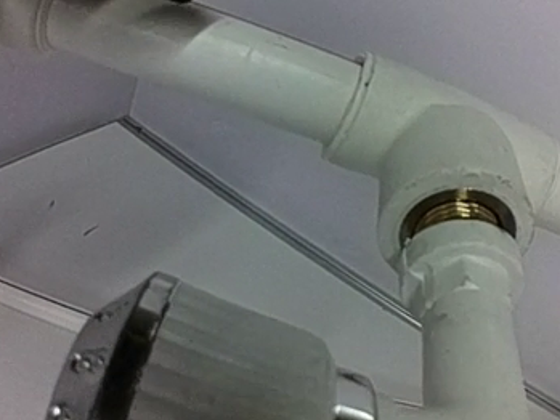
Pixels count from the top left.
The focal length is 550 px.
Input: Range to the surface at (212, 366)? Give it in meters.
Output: Its depth is about 0.065 m.
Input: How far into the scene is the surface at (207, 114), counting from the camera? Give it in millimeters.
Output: Close to 768 mm.
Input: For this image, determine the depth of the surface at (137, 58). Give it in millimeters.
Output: Estimated at 141 mm.
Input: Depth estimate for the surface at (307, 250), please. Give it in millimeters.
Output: 729 mm, roughly.
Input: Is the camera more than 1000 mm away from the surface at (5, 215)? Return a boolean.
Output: False
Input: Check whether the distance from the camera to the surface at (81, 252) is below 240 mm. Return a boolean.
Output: False
